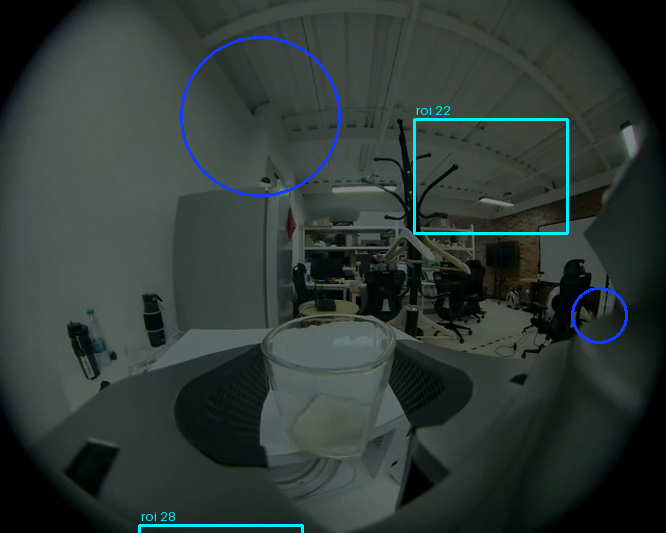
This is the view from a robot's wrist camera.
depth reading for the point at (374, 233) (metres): 3.4
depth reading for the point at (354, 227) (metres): 3.2
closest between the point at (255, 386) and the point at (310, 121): point at (255, 386)
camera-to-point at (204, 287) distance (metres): 0.6
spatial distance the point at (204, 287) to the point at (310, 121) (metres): 2.2
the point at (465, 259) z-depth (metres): 3.1
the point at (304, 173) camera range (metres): 2.9
